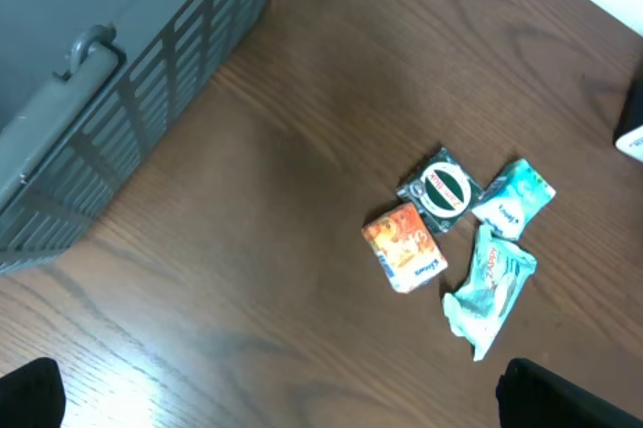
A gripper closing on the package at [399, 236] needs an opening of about 54 millimeters.
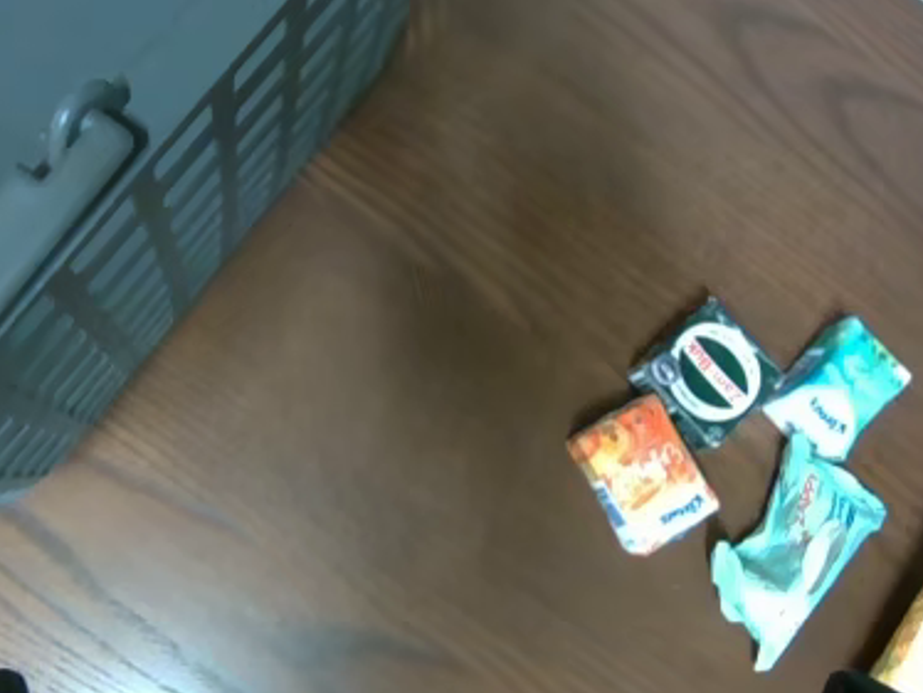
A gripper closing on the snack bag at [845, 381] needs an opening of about 70 millimeters.
